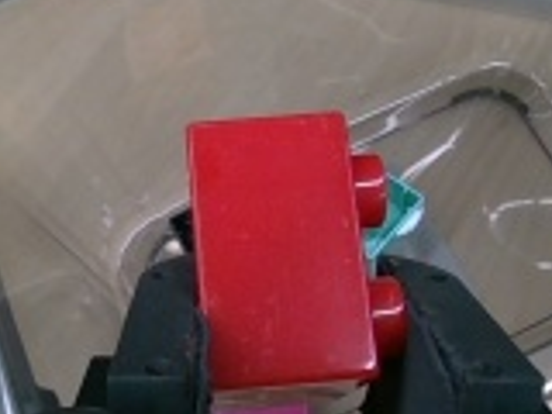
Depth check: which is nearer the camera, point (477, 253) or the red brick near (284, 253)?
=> The closer one is the red brick near (284, 253).
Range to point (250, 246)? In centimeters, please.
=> Approximately 9.1 centimetres.
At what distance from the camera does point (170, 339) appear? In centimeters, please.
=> 8.0 centimetres, roughly.
